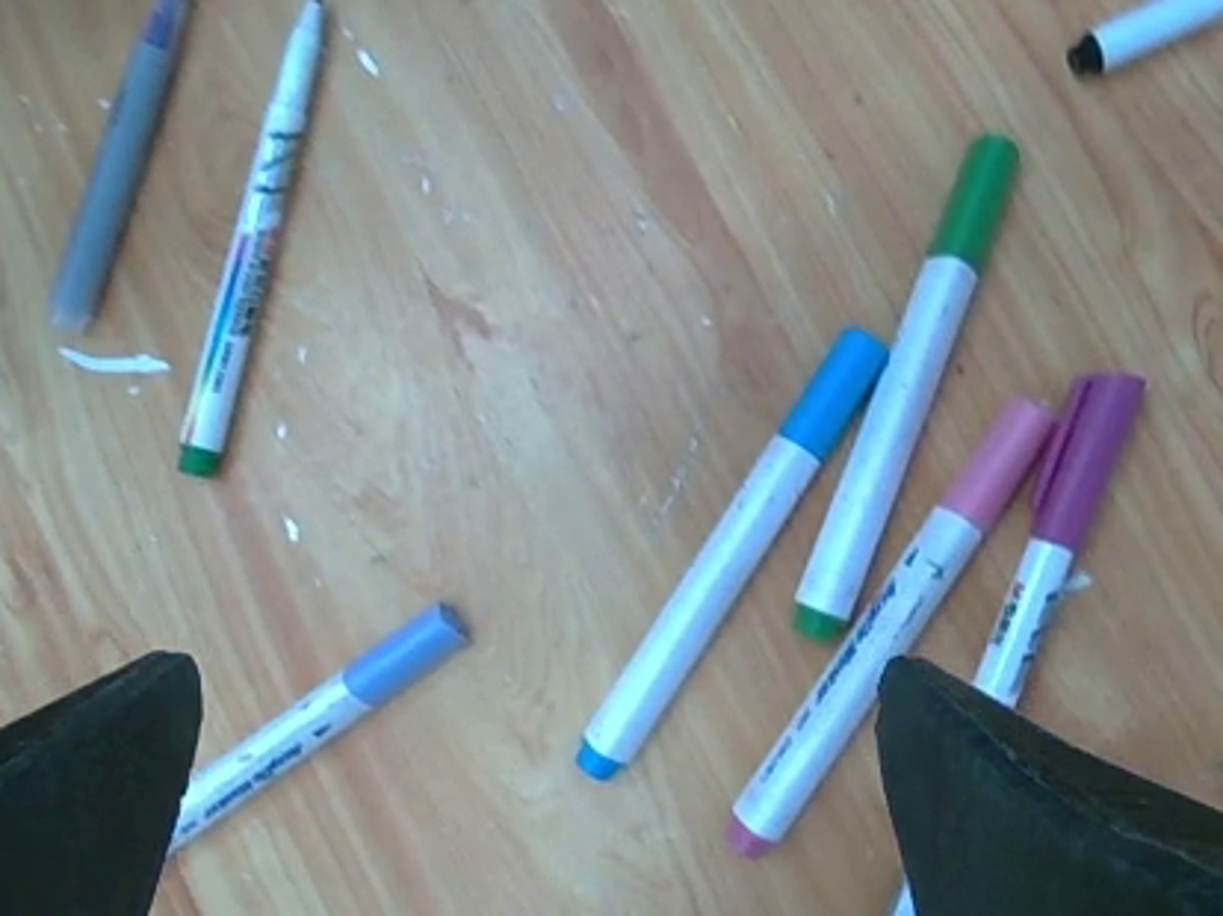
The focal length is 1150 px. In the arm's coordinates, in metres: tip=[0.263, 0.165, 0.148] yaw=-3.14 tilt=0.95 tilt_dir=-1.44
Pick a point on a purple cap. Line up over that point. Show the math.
Purple cap: pixel (1106, 397)
Going straight down, the gripper lands at: (648, 654)
Error right in the image ~ 0.103 m
Error up in the image ~ 0.059 m
Image right, in the arm's axes = (cos(yaw), sin(yaw)) = (cos(-3.14), sin(-3.14)) = (-1.000, -0.002)
Image up, in the arm's axes = (-sin(yaw), cos(yaw)) = (0.002, -1.000)
Move = error right * image right + error up * image up = 0.103 * (-1.000, -0.002) + 0.059 * (0.002, -1.000) = (-0.103, -0.059) m
Target = tip + move = (0.263, 0.165) + (-0.103, -0.059) = (0.160, 0.106) m
Length of the move = sqrt((-0.103)**2 + (-0.059)**2) = 0.119 m
Lined up already (within 0.02 m)? 0.119 >= 0.02, so no
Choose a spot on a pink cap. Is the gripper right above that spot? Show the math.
Pink cap: pixel (999, 462)
Going straight down, the gripper lands at: (648, 654)
Error right in the image ~ 0.080 m
Error up in the image ~ 0.045 m
Image right, in the arm's axes = (cos(yaw), sin(yaw)) = (cos(-3.14), sin(-3.14)) = (-1.000, -0.002)
Image up, in the arm's axes = (-sin(yaw), cos(yaw)) = (0.002, -1.000)
Move = error right * image right + error up * image up = 0.080 * (-1.000, -0.002) + 0.045 * (0.002, -1.000) = (-0.080, -0.045) m
Target = tip + move = (0.263, 0.165) + (-0.080, -0.045) = (0.183, 0.120) m
Length of the move = sqrt((-0.080)**2 + (-0.045)**2) = 0.092 m
Lined up (within 0.02 m)? 0.092 >= 0.02, so no
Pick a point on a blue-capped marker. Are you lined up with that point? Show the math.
Blue-capped marker: pixel (816, 424)
Going straight down, the gripper lands at: (648, 654)
Error right in the image ~ 0.039 m
Error up in the image ~ 0.054 m
Image right, in the arm's axes = (cos(yaw), sin(yaw)) = (cos(-3.14), sin(-3.14)) = (-1.000, -0.002)
Image up, in the arm's axes = (-sin(yaw), cos(yaw)) = (0.002, -1.000)
Move = error right * image right + error up * image up = 0.039 * (-1.000, -0.002) + 0.054 * (0.002, -1.000) = (-0.039, -0.054) m
Target = tip + move = (0.263, 0.165) + (-0.039, -0.054) = (0.224, 0.111) m
Length of the move = sqrt((-0.039)**2 + (-0.054)**2) = 0.067 m
Lined up (within 0.02 m)? 0.067 >= 0.02, so no
